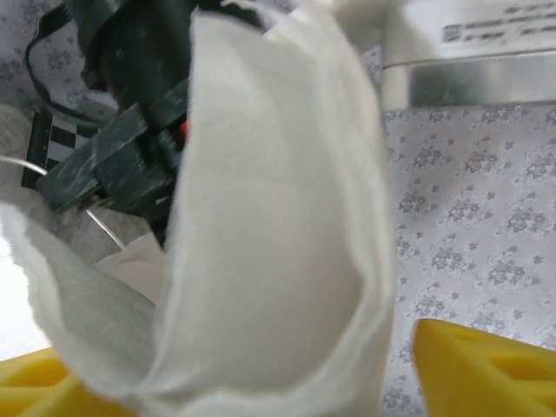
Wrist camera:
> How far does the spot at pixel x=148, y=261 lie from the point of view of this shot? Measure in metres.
Around 0.329 metres.
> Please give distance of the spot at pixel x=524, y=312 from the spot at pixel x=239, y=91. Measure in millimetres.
Close to 603 millimetres.
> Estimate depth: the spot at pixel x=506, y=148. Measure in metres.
That's 0.550 metres.
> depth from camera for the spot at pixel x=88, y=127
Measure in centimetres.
Estimated at 65.8 centimetres.
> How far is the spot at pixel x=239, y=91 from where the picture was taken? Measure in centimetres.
It's 6.7 centimetres away.
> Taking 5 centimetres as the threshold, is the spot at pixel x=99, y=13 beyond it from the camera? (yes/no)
yes
